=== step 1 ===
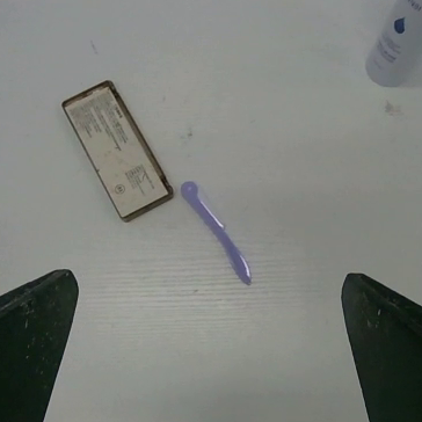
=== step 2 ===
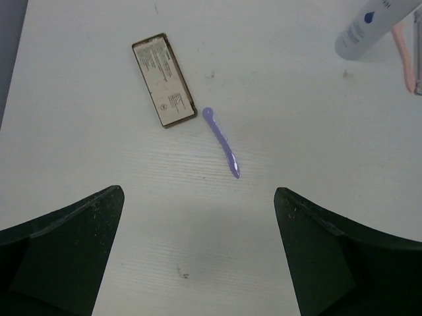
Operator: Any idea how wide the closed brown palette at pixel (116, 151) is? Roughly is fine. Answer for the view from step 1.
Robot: 0.05 metres
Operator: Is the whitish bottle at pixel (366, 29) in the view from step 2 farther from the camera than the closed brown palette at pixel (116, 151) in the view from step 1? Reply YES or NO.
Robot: NO
